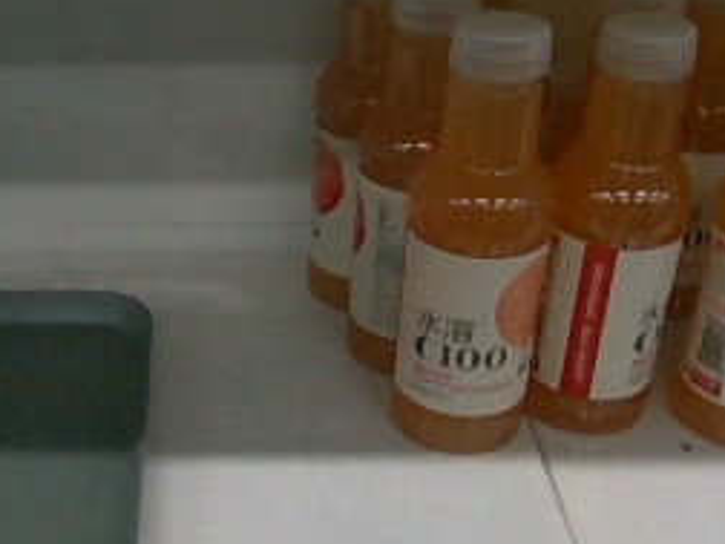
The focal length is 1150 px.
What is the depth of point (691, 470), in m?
0.529
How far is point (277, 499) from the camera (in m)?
0.509
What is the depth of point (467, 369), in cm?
51.2
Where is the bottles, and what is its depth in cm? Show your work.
Position in the image: (631, 254)
Opposite edges: (593, 432), (644, 12)
Apparent size = sqrt((644 - 593)**2 + (432 - 12)**2) = 423 px
True size ~ 19.5 cm
Depth = focal length * true size / apparent size = 1150 * 19.5 / 423 = 53.0 cm
